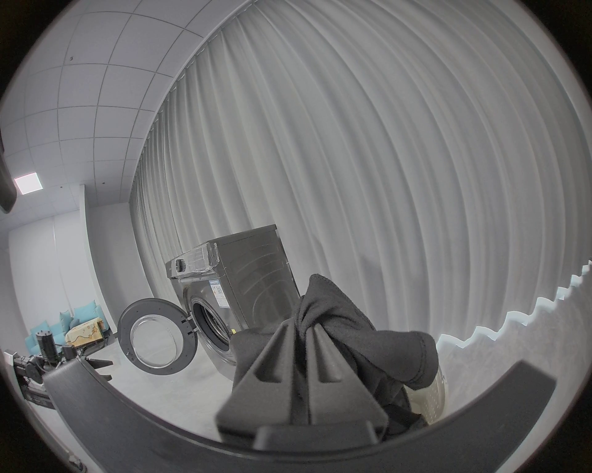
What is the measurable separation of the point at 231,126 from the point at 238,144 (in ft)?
0.509

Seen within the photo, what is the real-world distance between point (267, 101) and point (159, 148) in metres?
1.766

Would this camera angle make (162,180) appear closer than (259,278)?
No

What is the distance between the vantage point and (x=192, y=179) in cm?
119.2

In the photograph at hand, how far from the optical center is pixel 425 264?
1.735 feet

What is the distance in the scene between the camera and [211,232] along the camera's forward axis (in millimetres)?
1253

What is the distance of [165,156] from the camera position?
135.4 centimetres

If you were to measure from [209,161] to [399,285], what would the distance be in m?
1.493

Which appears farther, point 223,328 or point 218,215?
point 218,215

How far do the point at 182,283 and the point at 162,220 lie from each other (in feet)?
4.903

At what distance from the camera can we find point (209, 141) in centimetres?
101.2

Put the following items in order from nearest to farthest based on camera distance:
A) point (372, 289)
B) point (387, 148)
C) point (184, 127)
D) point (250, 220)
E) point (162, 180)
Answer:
1. point (387, 148)
2. point (372, 289)
3. point (250, 220)
4. point (184, 127)
5. point (162, 180)

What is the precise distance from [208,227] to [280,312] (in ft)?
3.176

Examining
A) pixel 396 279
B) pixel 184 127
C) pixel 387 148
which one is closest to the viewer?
pixel 387 148

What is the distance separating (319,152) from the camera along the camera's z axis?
701mm

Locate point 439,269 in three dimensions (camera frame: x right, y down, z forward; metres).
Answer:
(0.582, 0.137, 0.505)

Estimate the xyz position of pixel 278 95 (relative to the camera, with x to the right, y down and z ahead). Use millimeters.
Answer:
(-94, -743, 670)

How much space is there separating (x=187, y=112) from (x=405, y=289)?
6.865 ft

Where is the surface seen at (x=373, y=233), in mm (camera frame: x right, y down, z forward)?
(315, -9, 617)

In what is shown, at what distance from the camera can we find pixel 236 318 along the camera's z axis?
0.503 metres

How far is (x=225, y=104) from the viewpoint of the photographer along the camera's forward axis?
2.856 ft

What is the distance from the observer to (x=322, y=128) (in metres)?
0.633
